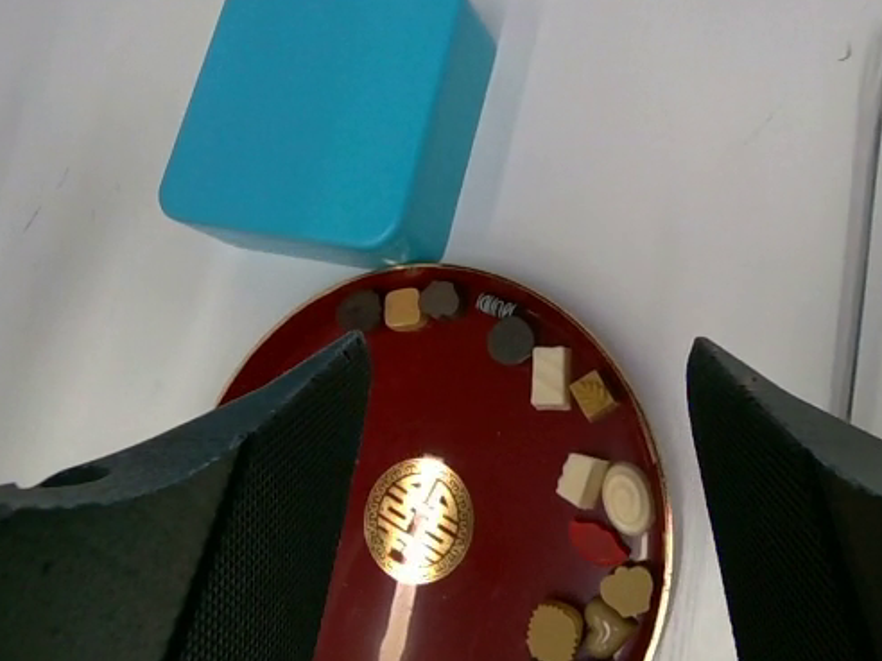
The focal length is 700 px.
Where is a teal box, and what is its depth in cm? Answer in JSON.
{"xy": [323, 147], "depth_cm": 42.6}
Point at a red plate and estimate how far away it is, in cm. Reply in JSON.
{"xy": [441, 640], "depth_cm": 38.9}
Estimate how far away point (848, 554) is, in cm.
7.6
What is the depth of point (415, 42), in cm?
42.9
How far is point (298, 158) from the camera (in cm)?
42.9
